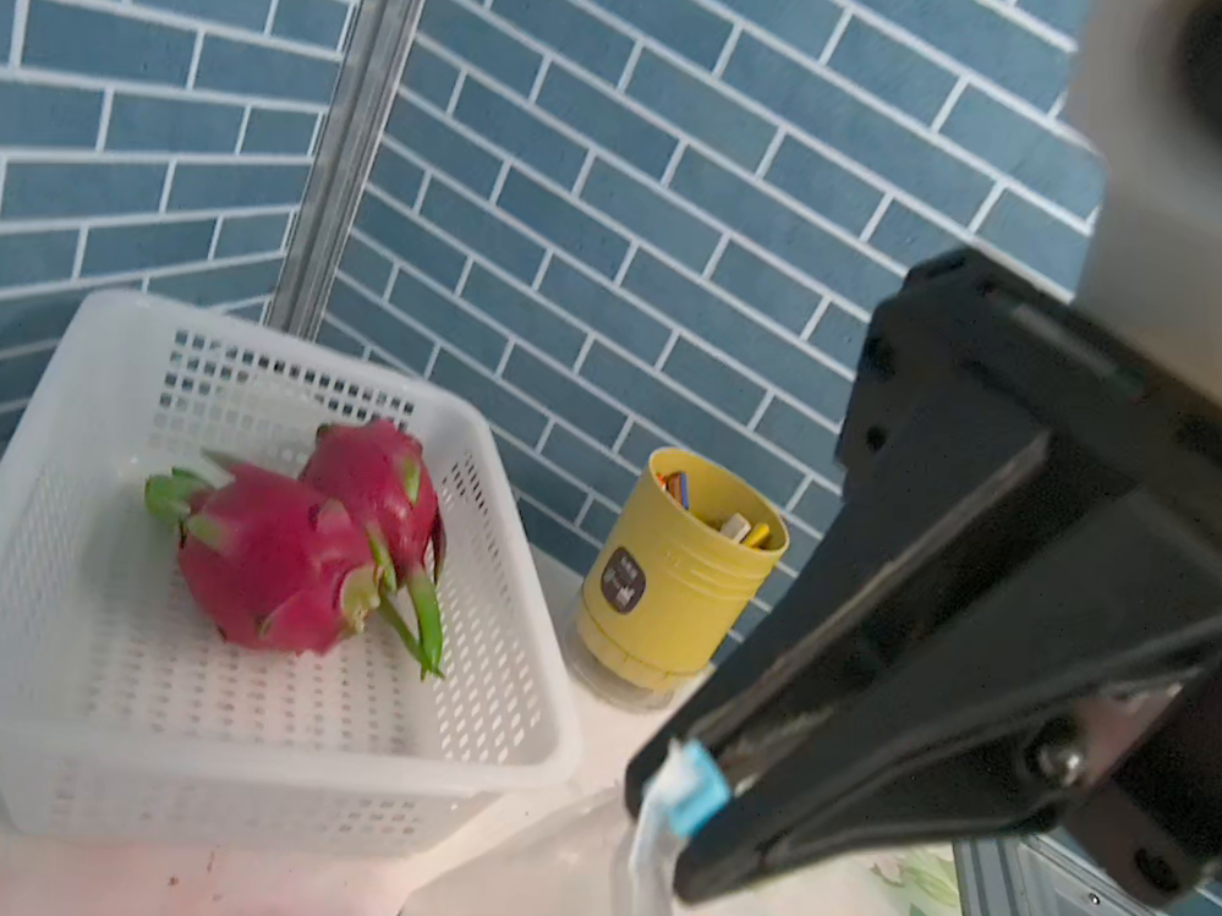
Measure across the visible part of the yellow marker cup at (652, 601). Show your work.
Actual size ~ 16.9 cm
Endpoints: (607, 670), (736, 476)
Size in pixels = sqrt((736 - 607)**2 + (670 - 476)**2) = 233 px
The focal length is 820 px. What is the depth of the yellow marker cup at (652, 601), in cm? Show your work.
Depth = focal length * actual size / size in pixels = 820 * 16.9 / 233 = 59.5 cm
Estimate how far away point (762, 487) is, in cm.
70.1
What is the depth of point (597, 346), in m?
0.703
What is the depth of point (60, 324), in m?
0.536
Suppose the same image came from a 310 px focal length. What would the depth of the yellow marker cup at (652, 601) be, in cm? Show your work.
Depth = focal length * actual size / size in pixels = 310 * 16.9 / 233 = 22.5 cm
